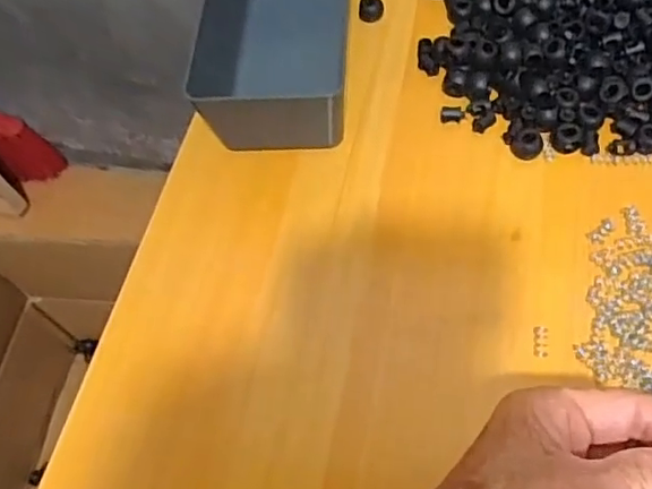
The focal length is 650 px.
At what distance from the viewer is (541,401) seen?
0.239m

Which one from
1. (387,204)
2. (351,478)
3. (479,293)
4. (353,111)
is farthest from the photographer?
(353,111)

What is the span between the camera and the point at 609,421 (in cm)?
23.8

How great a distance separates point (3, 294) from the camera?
2.584ft

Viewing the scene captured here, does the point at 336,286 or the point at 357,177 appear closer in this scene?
the point at 336,286

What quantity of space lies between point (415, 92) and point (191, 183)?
154mm

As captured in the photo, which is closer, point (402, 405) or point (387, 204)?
point (402, 405)

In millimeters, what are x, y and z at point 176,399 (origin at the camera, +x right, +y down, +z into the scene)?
(-72, 77, 330)

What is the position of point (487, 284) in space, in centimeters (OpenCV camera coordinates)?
(8.9, 2.2, 34.2)

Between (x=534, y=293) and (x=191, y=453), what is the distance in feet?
0.624

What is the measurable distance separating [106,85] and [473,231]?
0.743 m

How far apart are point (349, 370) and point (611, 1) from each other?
29.3cm

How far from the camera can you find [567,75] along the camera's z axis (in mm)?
393

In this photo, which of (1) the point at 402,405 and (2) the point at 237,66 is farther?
(2) the point at 237,66

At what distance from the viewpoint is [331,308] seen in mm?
347

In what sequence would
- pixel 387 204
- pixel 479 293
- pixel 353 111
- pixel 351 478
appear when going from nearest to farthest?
pixel 351 478
pixel 479 293
pixel 387 204
pixel 353 111

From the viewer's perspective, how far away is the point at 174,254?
1.223 feet

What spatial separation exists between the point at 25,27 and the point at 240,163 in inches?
25.27

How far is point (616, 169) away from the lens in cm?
36.7

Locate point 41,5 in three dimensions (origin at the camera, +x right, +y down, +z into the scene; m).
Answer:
(-0.345, -0.294, 0.869)

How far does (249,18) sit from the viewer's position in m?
0.478

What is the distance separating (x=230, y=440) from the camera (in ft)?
1.033

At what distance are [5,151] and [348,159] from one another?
0.876m
